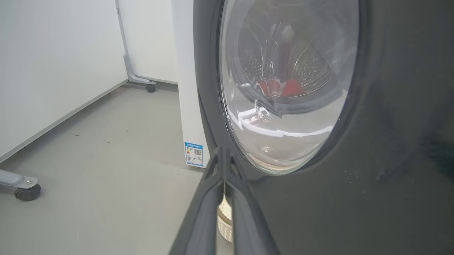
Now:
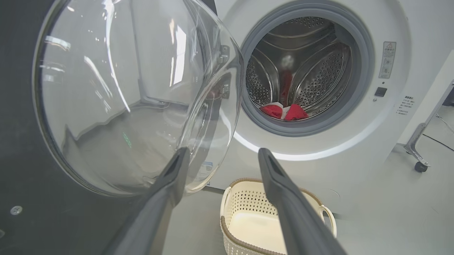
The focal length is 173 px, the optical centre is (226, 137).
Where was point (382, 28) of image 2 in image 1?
out of view
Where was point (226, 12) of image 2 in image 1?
out of view
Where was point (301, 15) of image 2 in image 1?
out of view
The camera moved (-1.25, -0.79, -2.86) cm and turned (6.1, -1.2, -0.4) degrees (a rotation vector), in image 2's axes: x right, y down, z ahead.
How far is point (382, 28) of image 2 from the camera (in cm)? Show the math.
Same point in image 1: out of view, so can't triangulate
Estimated depth ≈ 33.0 cm
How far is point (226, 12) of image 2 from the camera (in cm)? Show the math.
Same point in image 1: out of view, so can't triangulate
Estimated depth ≈ 37.1 cm
